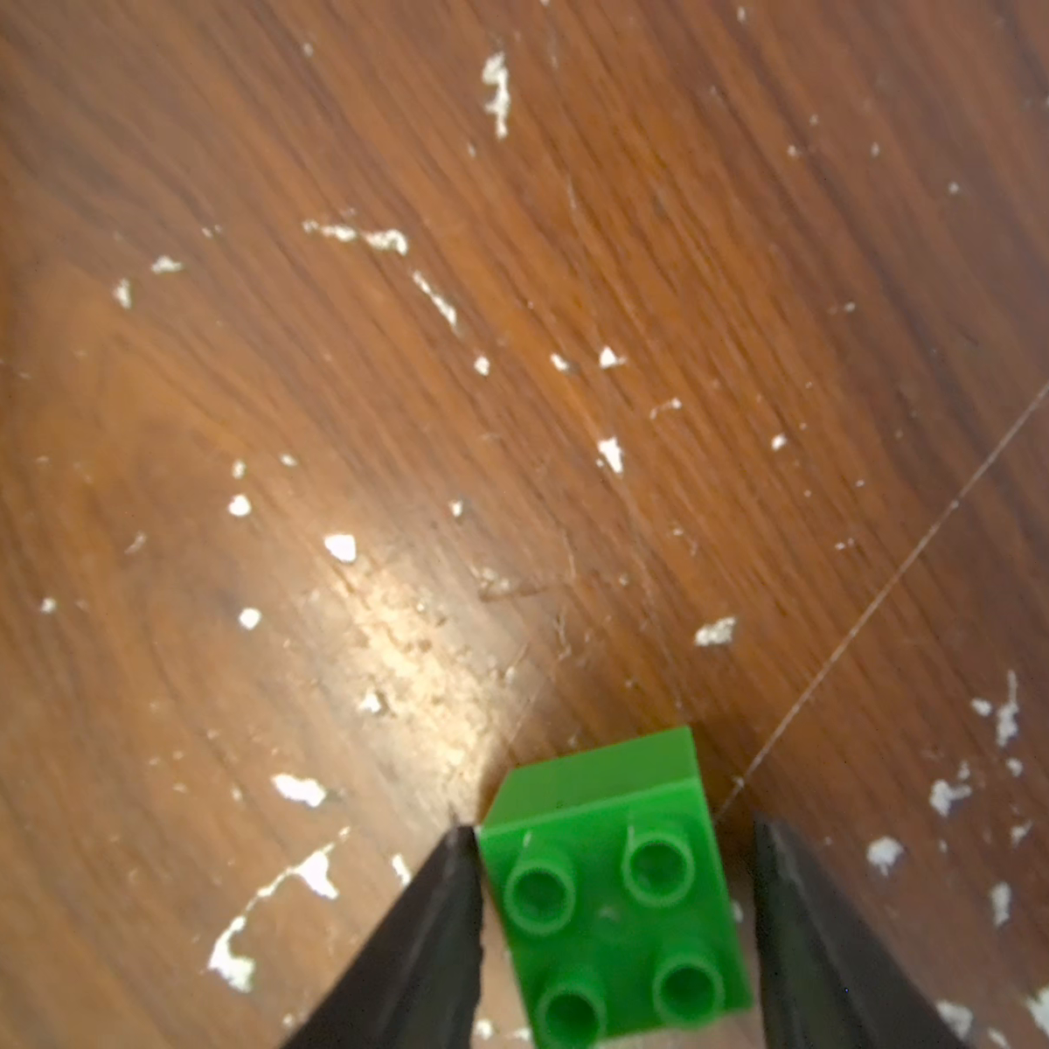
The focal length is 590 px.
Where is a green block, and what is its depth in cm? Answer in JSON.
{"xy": [598, 846], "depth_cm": 8.0}
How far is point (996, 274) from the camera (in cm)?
9.2
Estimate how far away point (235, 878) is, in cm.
10.3
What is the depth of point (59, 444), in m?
0.101
